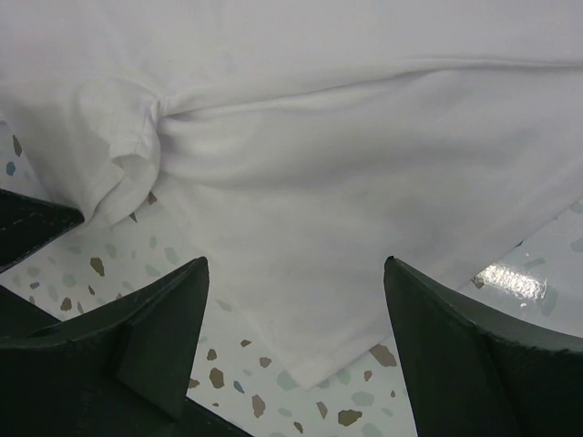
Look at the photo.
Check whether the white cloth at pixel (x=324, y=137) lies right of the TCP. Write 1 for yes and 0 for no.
1
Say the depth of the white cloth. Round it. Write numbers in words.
twenty-two centimetres
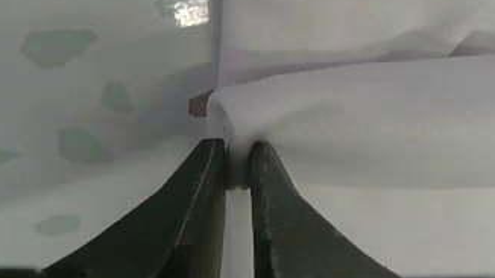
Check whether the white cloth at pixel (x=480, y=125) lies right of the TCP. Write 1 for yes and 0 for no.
1
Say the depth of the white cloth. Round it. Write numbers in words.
sixteen centimetres
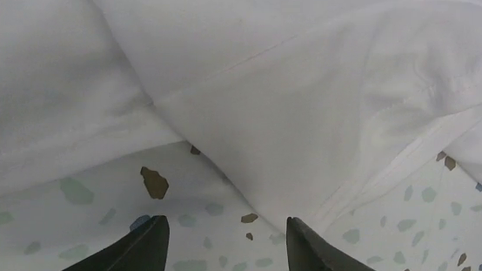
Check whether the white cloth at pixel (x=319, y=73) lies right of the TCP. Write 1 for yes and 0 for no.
1
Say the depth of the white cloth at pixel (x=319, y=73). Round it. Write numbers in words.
eighteen centimetres
